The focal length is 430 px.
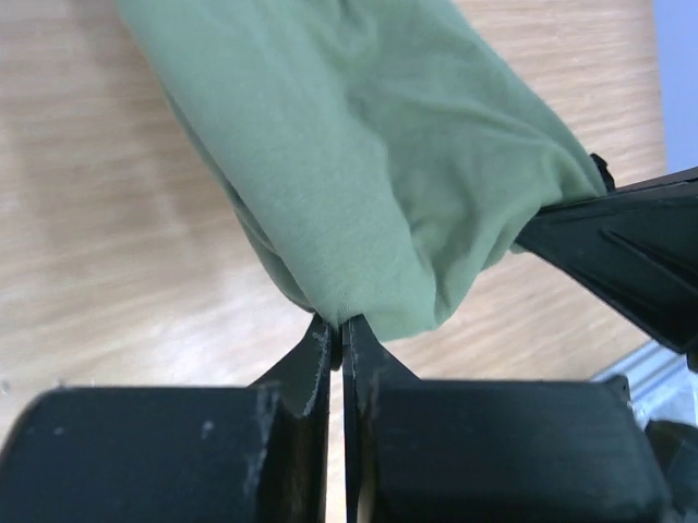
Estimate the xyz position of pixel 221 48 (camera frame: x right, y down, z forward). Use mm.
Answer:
(-61, -102, 201)

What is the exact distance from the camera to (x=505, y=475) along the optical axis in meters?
0.030

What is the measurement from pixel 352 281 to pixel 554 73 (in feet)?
1.362

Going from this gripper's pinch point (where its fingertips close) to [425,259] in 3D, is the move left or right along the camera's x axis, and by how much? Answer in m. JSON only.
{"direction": "right", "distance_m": 0.034}

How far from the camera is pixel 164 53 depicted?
0.194 m

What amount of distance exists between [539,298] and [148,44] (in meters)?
0.411

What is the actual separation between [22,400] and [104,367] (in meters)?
0.045

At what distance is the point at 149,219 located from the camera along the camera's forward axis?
0.277 meters

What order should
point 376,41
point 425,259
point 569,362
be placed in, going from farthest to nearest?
point 569,362 > point 376,41 > point 425,259

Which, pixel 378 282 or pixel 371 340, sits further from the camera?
pixel 378 282

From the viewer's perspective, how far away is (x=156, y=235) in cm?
28.0

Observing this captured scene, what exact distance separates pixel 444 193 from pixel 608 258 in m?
0.071

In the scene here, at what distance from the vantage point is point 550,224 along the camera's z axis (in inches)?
7.07

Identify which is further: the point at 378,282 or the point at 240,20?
the point at 240,20

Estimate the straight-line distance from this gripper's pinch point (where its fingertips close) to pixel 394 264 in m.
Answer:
0.028

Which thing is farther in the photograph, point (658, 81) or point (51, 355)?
point (658, 81)

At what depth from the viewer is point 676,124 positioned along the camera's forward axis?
53.8cm

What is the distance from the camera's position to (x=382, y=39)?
0.233 metres

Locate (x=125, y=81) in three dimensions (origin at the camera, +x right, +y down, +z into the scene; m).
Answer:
(-0.141, -0.115, 0.266)

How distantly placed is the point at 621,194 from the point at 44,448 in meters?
0.191

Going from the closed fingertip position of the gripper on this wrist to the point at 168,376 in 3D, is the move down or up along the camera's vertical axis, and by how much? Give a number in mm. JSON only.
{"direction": "down", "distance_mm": 58}

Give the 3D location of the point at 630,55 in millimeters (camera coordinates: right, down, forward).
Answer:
(328, -244, 495)

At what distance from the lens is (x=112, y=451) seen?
31mm

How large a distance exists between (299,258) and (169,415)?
0.116 meters

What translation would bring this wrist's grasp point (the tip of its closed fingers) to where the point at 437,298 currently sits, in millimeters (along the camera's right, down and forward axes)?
(38, -5, 21)

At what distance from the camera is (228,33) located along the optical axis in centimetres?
20.5

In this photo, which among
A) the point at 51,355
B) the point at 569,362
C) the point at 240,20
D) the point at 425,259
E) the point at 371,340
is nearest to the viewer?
the point at 371,340
